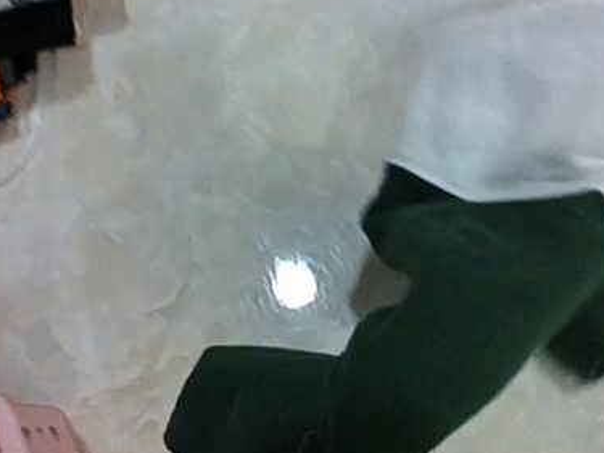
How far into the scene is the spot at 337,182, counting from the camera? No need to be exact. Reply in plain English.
About 0.29 meters from the camera.

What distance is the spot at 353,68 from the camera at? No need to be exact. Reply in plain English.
About 0.31 meters from the camera.

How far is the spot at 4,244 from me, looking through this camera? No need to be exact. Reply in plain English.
Its depth is about 0.28 meters.

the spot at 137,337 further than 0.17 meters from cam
Yes

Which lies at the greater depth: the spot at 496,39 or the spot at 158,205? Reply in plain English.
The more distant is the spot at 158,205.

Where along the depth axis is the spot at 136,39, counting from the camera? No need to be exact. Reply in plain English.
Looks like 0.32 meters.

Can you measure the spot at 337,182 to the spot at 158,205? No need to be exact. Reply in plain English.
Looks like 0.10 meters.

